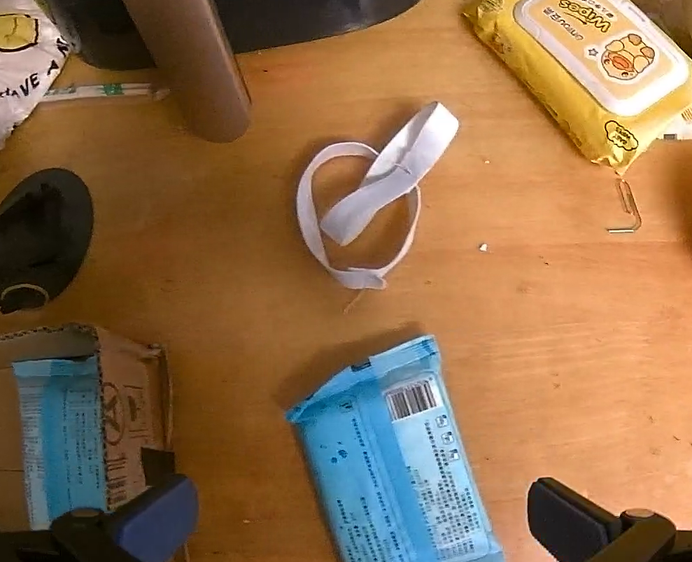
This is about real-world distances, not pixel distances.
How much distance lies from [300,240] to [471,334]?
98 mm

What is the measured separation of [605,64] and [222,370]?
25.7cm

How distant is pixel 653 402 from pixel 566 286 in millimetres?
78

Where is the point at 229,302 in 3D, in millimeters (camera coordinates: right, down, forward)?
(-59, 10, 260)

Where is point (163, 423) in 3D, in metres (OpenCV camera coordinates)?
(-0.089, 0.066, 0.234)

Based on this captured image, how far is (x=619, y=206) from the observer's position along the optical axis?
258mm

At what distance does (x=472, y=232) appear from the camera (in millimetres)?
261

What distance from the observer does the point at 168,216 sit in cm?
27.1

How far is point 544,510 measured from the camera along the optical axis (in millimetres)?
107

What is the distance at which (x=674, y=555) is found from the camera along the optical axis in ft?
0.216

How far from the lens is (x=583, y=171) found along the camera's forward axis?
0.264m

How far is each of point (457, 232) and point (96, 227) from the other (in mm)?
195

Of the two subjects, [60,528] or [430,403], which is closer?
[60,528]

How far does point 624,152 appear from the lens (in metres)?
0.240

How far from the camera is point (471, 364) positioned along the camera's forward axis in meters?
0.246

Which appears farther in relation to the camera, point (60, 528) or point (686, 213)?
point (686, 213)

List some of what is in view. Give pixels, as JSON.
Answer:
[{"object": "white elastic band", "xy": [368, 199]}]
